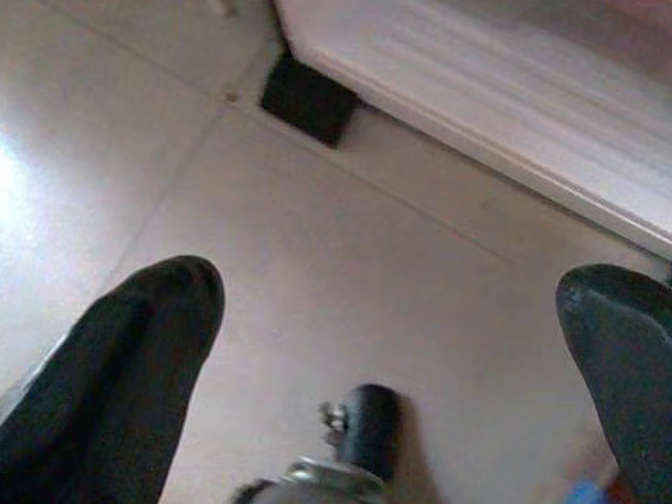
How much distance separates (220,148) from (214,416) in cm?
33.4

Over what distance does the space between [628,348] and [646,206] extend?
0.57 metres

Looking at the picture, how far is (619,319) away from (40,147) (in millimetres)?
791

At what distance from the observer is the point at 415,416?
645 millimetres

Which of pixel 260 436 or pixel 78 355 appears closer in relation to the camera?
pixel 78 355

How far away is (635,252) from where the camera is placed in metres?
0.61

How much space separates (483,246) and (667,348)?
23.29 inches

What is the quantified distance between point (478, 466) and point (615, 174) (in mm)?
366

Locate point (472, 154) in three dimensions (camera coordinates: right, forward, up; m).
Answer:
(0.165, 0.644, 0.118)

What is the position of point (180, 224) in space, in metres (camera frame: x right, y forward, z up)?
(-0.198, 0.694, 0.035)

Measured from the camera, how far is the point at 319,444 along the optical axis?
650mm

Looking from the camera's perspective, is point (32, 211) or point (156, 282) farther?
point (32, 211)

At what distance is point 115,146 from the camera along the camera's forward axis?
712 millimetres

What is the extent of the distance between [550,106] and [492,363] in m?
0.30

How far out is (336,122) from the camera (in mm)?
674

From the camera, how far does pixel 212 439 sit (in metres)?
0.66

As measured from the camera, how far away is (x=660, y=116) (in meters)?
0.53

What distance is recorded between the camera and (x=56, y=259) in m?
0.70

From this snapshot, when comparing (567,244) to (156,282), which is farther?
(567,244)

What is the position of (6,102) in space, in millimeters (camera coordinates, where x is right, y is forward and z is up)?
(-450, 739, 205)

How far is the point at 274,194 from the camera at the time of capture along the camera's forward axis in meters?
0.69
